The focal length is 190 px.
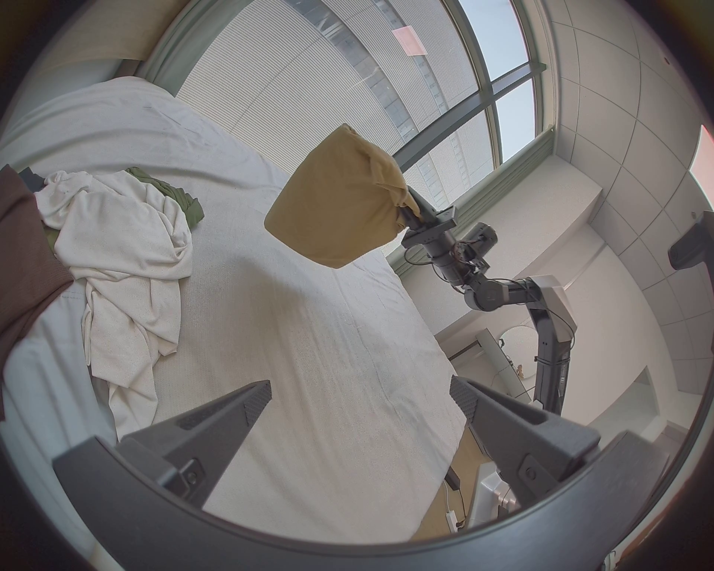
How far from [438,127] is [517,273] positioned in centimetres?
153.0

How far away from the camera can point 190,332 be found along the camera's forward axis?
0.598 ft

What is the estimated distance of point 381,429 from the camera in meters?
0.319

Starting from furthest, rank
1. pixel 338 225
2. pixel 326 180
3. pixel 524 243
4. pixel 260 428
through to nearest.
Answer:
pixel 524 243, pixel 338 225, pixel 326 180, pixel 260 428

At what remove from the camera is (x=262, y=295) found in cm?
31.6

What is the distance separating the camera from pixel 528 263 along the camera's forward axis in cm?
153.9

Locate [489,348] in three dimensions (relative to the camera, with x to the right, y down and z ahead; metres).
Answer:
(1.612, 0.761, 2.015)

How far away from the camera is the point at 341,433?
10.12 inches

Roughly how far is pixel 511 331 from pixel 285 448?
2.859 meters

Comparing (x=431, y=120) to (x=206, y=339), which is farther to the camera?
(x=431, y=120)

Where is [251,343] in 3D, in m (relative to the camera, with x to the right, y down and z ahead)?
(-0.149, 0.081, 0.246)

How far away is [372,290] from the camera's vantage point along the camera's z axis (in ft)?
2.564

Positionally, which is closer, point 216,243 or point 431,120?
point 216,243

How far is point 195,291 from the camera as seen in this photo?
21.5 centimetres

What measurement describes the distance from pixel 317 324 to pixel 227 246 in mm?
230

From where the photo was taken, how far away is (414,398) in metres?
0.477

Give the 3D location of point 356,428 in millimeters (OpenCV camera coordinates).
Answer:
(-1, 243, 284)

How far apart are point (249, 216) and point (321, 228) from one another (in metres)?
0.243

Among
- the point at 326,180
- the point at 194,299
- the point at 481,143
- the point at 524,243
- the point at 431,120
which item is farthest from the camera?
the point at 524,243

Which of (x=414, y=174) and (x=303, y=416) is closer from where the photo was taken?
(x=303, y=416)

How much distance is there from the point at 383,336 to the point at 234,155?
83.7 cm

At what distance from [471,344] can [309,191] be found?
8.805 feet

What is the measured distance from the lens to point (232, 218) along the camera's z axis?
361 mm
